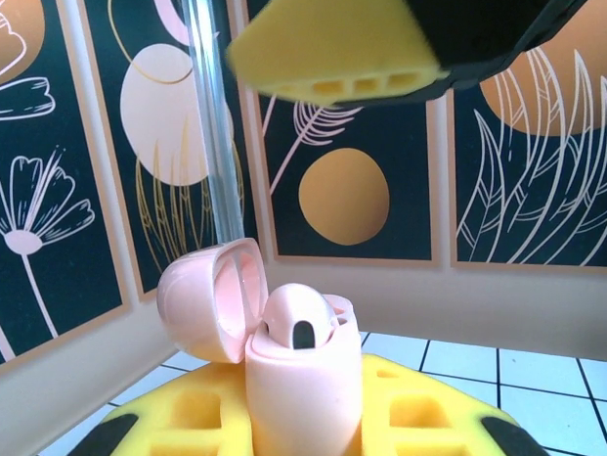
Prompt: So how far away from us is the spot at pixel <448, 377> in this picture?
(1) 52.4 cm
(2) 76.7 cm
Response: (1)

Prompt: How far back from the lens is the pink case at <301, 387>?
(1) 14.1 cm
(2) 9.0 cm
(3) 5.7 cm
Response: (3)

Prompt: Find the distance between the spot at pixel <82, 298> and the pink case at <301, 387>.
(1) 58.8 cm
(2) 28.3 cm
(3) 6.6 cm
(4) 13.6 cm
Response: (1)

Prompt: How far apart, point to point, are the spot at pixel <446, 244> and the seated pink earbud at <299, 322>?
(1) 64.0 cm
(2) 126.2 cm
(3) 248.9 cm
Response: (1)

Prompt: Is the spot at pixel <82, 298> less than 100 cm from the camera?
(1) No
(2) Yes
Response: (2)

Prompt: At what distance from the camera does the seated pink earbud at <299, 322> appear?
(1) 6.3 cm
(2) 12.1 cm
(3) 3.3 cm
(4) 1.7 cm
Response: (1)

